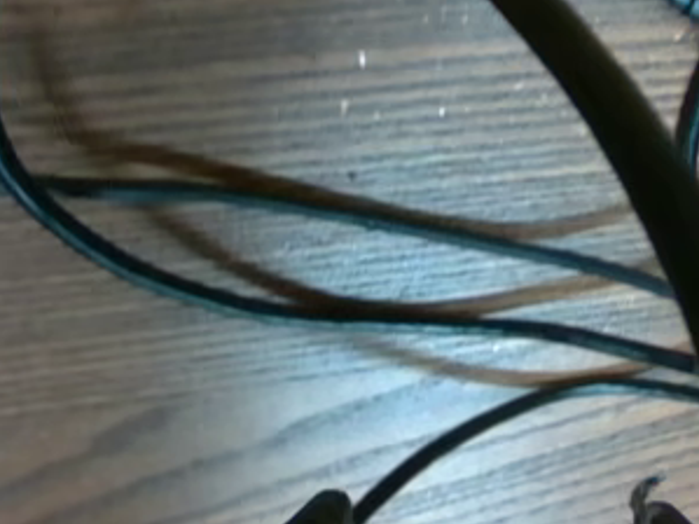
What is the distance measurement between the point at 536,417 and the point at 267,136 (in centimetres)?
10.4

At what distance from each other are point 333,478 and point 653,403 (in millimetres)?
92

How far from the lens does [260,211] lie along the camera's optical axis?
0.569 feet

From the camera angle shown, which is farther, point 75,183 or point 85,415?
point 85,415

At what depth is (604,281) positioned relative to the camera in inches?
7.16

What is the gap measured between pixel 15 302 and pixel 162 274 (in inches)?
1.52

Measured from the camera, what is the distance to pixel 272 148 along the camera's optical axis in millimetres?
166

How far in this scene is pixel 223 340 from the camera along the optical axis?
7.49 inches

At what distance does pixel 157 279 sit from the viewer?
0.552 ft

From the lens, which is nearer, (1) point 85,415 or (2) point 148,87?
(2) point 148,87

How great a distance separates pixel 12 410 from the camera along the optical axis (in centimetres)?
20.1

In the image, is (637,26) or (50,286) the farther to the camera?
(50,286)

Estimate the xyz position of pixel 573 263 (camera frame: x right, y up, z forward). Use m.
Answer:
(0.052, 0.000, 0.171)

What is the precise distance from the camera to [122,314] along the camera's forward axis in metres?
0.19

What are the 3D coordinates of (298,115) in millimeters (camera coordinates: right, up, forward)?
(-10, 30, 162)

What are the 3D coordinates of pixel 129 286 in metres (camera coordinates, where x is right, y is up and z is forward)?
(-0.048, -0.006, 0.183)

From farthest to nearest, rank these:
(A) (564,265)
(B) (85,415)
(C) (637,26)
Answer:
(B) (85,415), (A) (564,265), (C) (637,26)

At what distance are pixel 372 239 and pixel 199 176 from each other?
39 millimetres

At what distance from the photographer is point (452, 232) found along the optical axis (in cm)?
17.2

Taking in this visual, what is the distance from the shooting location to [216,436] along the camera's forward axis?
0.675ft

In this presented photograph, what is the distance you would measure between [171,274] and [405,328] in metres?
0.05

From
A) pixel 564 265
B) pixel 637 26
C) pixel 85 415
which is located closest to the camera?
pixel 637 26

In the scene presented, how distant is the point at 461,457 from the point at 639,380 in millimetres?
54
